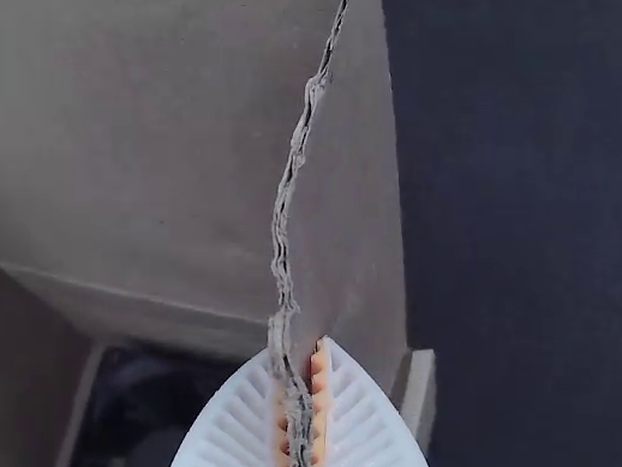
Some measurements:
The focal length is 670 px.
<question>whether the spot at <70, 269> is farther from the viewer than the spot at <546, 111></question>
<answer>No</answer>
<question>Find the depth of the spot at <21, 413>. Report lengths in centimeters. Number only.</question>
<answer>25</answer>
<question>Given the spot at <500, 339> and the spot at <406, 167>, return the one farther from the camera.</question>
<answer>spot at <406, 167></answer>
<question>what is distance of the spot at <426, 222> to the camera
Report lengths in centimeters. Number only.</question>
<answer>32</answer>
<question>distance camera the spot at <121, 411>
Report lengths in centimeters. Number only.</question>
<answer>28</answer>
